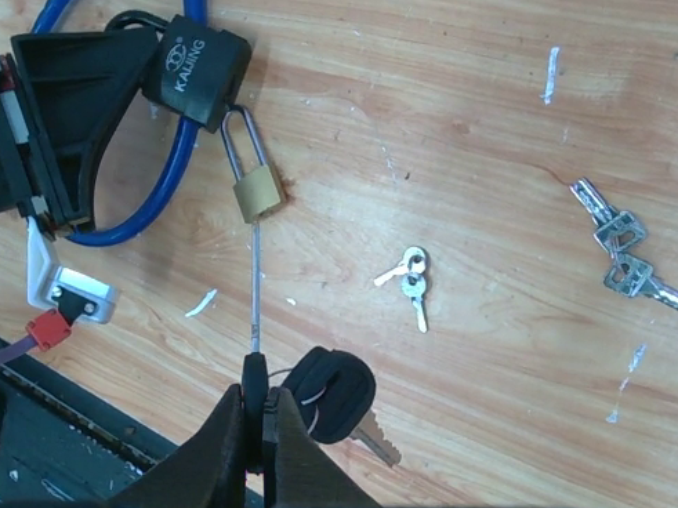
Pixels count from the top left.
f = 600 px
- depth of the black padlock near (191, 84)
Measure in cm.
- 35.0 cm
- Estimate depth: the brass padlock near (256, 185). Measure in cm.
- 36.2 cm
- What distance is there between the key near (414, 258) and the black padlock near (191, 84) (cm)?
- 16.7 cm
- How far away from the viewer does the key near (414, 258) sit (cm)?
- 33.2 cm
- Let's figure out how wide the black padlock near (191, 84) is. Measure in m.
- 0.051 m
